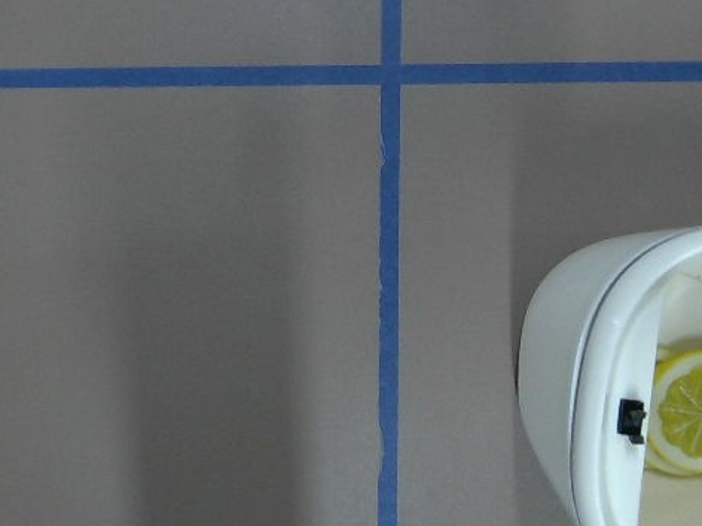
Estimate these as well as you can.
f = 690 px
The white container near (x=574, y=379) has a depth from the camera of 8.9 inches.
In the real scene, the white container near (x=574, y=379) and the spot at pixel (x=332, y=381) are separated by 6.2 inches, point to point.
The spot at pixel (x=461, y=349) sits 14.0 inches from the camera.
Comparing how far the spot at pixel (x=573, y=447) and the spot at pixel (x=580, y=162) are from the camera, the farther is the spot at pixel (x=580, y=162).
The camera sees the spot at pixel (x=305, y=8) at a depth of 13.9 inches.
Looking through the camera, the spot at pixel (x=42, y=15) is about 14.1 inches away.
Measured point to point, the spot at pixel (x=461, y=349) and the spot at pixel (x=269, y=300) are 4.0 inches apart.
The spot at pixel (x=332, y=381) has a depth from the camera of 14.1 inches.
